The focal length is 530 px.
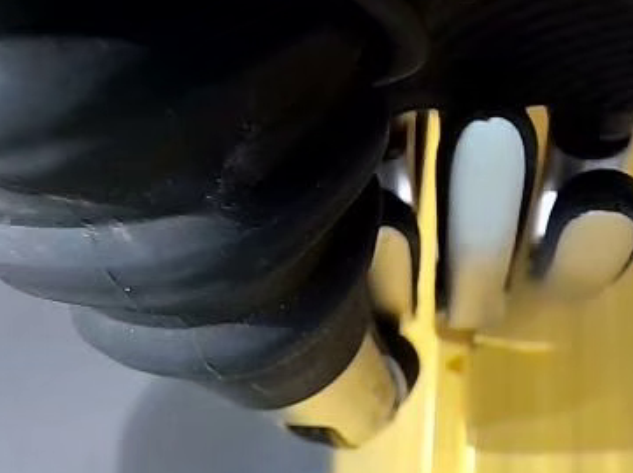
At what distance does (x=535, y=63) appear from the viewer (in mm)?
82

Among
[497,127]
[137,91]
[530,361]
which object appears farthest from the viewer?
[530,361]

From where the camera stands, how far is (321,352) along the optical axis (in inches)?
3.44

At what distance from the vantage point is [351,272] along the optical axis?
85mm

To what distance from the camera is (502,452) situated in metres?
0.141

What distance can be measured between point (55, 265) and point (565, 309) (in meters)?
0.133

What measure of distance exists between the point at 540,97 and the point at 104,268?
7.2 cm

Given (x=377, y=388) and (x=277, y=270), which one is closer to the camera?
(x=277, y=270)

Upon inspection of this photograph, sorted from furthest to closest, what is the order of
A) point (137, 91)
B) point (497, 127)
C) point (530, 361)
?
point (530, 361) > point (497, 127) > point (137, 91)

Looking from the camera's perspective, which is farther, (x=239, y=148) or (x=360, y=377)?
(x=360, y=377)

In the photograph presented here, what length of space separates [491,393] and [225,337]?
0.094 metres

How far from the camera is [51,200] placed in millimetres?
67

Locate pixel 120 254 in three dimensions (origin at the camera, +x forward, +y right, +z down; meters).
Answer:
(0.072, -0.025, 0.003)

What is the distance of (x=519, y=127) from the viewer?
3.46 inches

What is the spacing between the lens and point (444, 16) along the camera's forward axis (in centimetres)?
7.4

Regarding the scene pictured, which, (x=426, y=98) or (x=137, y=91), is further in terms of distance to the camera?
(x=426, y=98)

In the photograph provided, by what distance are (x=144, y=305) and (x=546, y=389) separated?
0.388ft

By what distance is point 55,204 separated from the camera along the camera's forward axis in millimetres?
68

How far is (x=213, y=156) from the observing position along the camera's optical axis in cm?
6.3

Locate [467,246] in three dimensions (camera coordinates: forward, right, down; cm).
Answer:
(10.5, 3.0, 0.2)

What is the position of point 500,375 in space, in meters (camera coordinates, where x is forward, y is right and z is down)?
(0.146, 0.054, 0.040)

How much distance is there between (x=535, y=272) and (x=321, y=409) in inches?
2.22

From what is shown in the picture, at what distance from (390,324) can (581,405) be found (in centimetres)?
7.2
